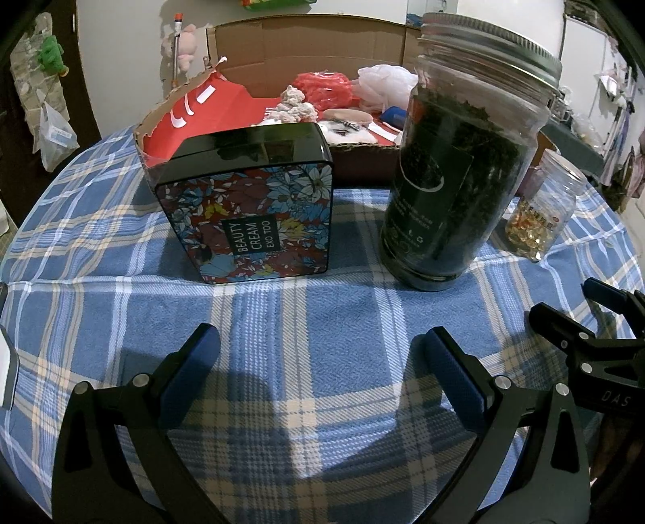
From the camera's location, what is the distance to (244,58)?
0.262m

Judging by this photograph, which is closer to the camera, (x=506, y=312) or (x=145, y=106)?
(x=506, y=312)

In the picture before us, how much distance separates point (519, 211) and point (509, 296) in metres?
0.070

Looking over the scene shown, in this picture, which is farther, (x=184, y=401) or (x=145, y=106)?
(x=145, y=106)

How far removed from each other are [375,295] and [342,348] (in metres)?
0.033

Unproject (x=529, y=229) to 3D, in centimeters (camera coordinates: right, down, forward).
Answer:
(15.3, -2.0, 13.3)

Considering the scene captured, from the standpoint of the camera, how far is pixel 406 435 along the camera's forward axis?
0.080 m

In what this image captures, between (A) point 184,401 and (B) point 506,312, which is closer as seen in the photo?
(A) point 184,401

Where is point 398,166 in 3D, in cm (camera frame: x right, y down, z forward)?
(3.4, -4.0, 10.1)

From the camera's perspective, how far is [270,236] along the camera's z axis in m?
0.104

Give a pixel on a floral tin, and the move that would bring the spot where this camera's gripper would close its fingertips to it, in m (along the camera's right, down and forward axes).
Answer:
(252, 218), offset (-0.026, -0.050, -0.036)

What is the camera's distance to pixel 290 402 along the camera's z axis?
9.0 cm

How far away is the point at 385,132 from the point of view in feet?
0.784

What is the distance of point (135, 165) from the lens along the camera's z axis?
202 mm

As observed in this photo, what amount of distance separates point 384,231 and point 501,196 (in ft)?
0.219

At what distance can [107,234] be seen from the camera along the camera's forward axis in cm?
14.4

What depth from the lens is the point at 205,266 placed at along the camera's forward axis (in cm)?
11.3

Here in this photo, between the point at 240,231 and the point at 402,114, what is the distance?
0.245 meters
